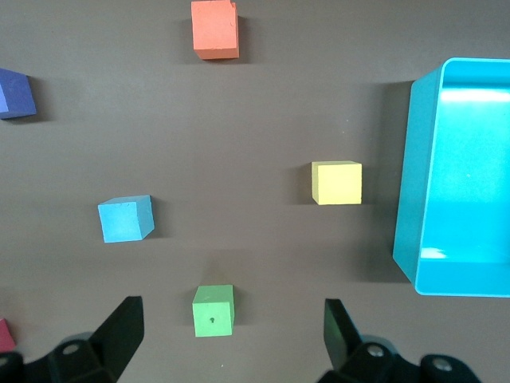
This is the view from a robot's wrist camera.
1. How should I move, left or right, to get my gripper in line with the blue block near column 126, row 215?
It's left for the blue block near column 126, row 215.
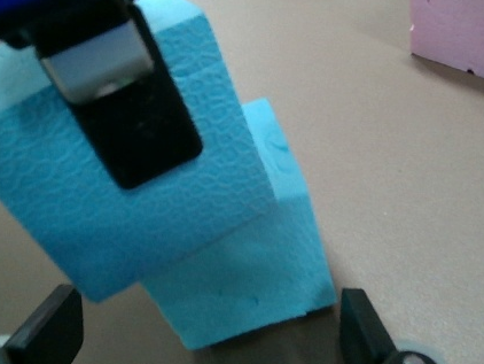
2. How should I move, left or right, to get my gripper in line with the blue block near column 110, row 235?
It's left for the blue block near column 110, row 235.
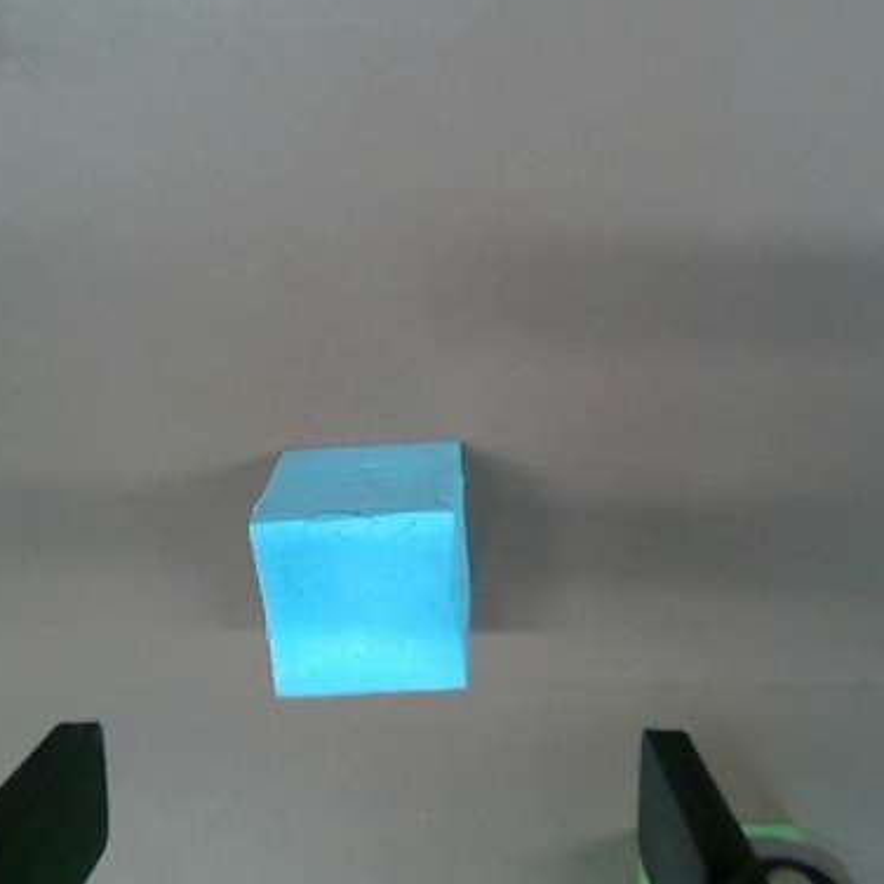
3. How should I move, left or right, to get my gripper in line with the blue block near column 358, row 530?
It's left for the blue block near column 358, row 530.
